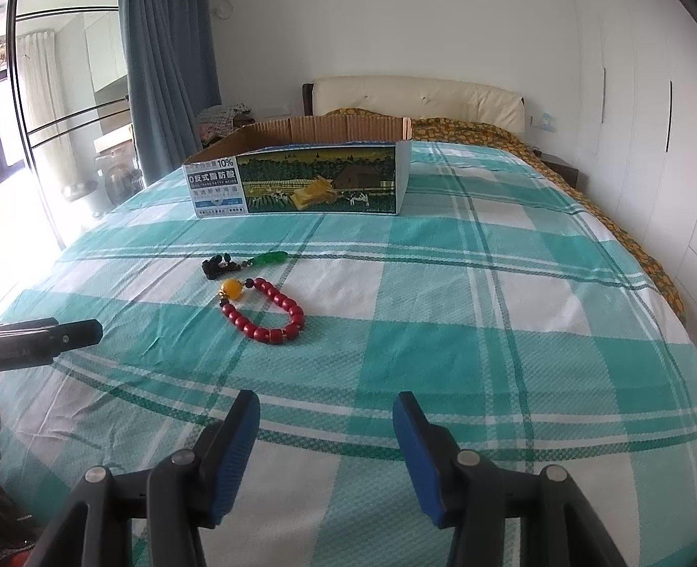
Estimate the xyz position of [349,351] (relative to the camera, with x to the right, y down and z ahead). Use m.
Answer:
(0.001, 0.041, 0.187)

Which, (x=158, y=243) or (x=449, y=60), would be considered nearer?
(x=158, y=243)

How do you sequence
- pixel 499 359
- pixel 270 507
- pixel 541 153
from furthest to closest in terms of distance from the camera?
pixel 541 153, pixel 499 359, pixel 270 507

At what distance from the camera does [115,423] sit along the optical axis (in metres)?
0.138

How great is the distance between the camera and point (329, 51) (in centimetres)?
197.1

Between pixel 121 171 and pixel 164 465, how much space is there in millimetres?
2698

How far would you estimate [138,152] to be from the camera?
4.689 ft

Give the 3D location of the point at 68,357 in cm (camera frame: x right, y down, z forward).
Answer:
(-24.0, 5.7, 18.2)

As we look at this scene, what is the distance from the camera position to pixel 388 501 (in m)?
0.112

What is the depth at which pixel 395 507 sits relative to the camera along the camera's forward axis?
109 millimetres

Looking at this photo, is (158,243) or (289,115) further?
(289,115)

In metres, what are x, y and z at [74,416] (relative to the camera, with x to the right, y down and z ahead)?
(-0.187, 0.087, 0.137)

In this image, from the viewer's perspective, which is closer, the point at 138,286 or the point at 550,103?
the point at 138,286

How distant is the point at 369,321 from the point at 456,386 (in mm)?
73

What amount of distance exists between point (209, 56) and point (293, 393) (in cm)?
295.6

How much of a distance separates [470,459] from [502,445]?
0.081 metres

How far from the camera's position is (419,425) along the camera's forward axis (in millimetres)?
89

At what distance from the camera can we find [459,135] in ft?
6.227

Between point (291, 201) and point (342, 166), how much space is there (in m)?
0.077

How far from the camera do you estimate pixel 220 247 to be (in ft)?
1.013

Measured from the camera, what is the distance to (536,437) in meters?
0.128

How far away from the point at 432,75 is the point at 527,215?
7.511 ft

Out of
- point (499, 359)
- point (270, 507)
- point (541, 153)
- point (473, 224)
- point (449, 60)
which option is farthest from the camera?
point (541, 153)
